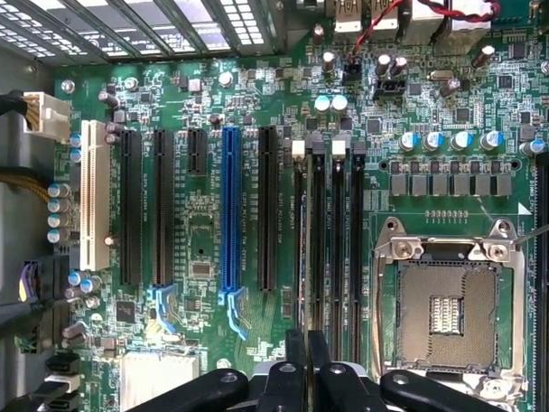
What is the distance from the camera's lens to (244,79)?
20.5 centimetres

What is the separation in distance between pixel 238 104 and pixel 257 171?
0.041 m

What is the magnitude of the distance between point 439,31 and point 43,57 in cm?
21.9

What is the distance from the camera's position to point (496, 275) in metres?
0.182

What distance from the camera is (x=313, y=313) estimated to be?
0.196 meters

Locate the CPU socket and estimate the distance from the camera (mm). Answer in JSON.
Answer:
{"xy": [444, 311], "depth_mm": 187}

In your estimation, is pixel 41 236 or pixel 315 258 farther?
pixel 41 236

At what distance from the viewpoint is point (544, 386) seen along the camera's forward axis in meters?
0.177

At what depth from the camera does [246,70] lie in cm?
20.4

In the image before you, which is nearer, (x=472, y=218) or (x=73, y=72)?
(x=472, y=218)

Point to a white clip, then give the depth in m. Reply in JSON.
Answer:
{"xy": [298, 147], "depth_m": 0.182}

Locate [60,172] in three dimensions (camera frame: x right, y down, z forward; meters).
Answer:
(-0.133, -0.021, 0.220)

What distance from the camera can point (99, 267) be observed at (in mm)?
205

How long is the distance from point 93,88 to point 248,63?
9.8 cm

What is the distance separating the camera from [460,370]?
0.607ft

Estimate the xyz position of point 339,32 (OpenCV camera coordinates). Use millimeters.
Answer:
(34, -89, 182)

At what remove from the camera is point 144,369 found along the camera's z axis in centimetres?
20.3

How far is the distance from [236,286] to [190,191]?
6.1 cm

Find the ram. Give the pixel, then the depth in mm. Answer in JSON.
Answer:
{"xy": [305, 256], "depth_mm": 193}

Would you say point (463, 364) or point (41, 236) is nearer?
point (463, 364)
